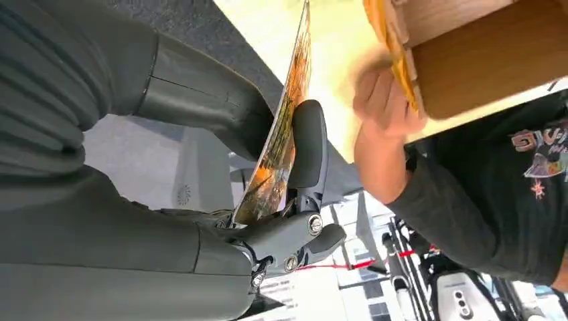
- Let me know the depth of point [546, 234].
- 59.4 centimetres
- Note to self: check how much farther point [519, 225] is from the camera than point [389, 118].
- 22.1 centimetres
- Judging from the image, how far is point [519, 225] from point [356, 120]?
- 45.2 centimetres
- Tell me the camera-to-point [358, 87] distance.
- 39.4 centimetres
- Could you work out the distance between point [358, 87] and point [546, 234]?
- 54.5 centimetres
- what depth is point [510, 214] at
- 61.5 centimetres
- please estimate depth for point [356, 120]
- 46.8 centimetres
